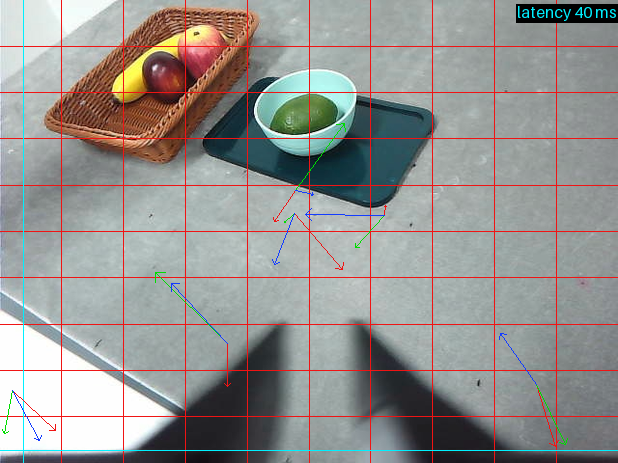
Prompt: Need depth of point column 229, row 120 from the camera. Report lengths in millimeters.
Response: 593 mm, roughly.

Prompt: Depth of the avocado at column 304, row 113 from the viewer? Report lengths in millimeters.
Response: 500 mm from the camera.

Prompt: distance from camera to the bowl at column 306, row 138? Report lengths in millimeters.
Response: Around 469 mm.

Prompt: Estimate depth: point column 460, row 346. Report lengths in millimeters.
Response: It's 366 mm away.

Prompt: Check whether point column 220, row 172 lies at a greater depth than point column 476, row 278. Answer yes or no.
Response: yes

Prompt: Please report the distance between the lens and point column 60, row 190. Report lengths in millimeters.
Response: The depth is 569 mm.

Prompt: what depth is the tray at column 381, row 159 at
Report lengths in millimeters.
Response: Close to 505 mm.

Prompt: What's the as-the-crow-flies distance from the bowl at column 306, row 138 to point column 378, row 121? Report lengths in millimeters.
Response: Just about 123 mm.

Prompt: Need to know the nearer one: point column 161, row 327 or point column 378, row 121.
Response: Closer: point column 161, row 327

